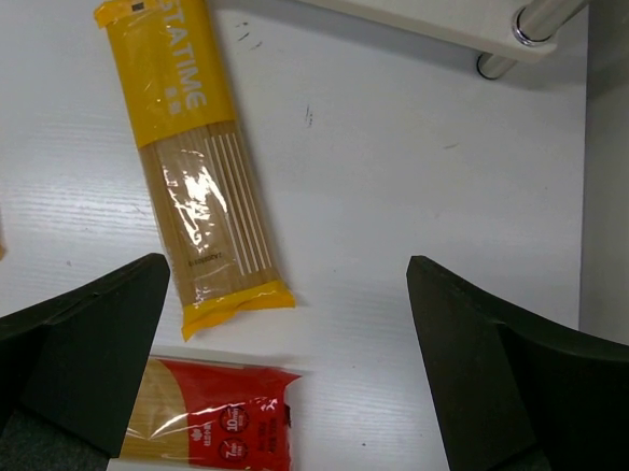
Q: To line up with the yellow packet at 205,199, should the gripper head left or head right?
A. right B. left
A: B.
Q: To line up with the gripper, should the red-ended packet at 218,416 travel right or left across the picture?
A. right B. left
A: A.
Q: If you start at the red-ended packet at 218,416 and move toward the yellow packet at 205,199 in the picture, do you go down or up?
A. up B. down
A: A.
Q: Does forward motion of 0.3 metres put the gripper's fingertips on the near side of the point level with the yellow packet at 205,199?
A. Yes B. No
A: B.
